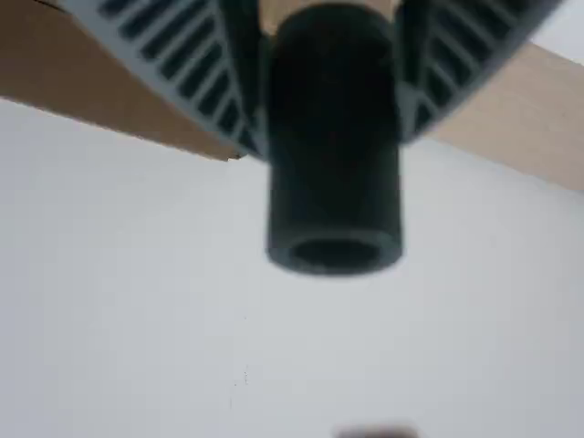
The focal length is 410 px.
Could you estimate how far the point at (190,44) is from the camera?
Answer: 7.1 centimeters
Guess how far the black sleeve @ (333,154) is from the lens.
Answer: 8.3 centimeters
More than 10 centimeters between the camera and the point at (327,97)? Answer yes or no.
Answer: no
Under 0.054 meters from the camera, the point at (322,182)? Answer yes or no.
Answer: no
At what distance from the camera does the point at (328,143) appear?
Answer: 8.3 centimeters
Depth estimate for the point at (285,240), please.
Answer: 8.4 centimeters
